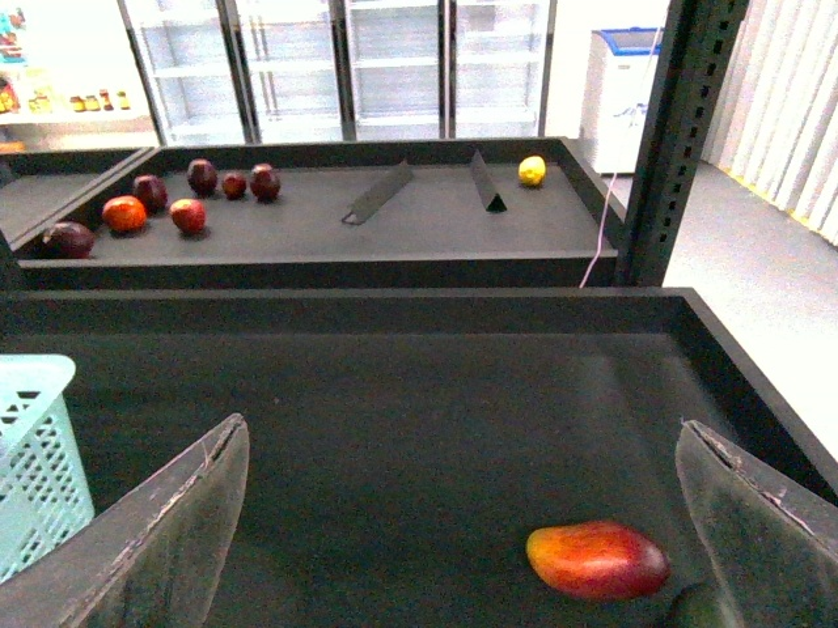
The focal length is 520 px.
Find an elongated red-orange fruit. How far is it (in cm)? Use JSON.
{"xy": [597, 558], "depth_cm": 45.9}
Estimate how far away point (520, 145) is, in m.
1.545
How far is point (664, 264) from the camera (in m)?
0.813
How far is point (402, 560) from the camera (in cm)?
50.8
